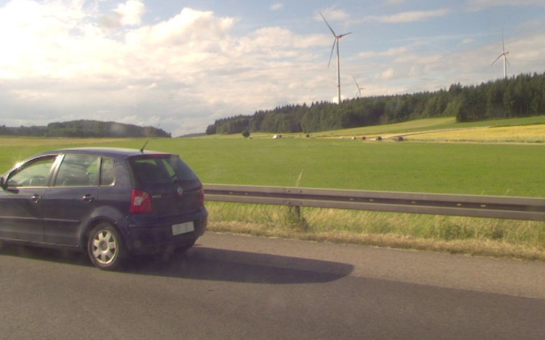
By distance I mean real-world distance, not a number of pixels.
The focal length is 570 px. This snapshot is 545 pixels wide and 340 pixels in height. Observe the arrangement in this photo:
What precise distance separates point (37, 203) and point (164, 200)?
1.79 metres

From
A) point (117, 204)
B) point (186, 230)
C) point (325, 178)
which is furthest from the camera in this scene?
point (325, 178)

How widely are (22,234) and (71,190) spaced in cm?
103

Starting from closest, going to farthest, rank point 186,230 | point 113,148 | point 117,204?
point 117,204 → point 186,230 → point 113,148

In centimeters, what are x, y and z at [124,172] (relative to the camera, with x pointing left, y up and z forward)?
(178, -2, 676)

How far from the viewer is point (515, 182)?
128 feet

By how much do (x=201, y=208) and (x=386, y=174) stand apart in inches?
1684

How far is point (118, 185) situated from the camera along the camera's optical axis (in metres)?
7.89

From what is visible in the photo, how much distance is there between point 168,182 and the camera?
6.97 m

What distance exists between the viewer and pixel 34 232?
7280 mm

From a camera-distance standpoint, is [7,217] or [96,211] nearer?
[96,211]

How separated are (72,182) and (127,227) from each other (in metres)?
1.37

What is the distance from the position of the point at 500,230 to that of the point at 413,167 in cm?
4707

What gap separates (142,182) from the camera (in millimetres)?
6787

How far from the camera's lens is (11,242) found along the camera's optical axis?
7541 millimetres

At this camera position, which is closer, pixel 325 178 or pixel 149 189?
pixel 149 189

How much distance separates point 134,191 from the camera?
6.64 metres

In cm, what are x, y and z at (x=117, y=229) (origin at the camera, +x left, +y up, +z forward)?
(184, -68, 668)

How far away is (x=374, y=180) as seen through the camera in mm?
42802

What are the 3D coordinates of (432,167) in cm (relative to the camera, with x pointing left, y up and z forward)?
(-1566, 26, 5667)

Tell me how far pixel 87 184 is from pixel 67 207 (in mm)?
584

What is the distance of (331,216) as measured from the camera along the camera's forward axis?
14253 mm
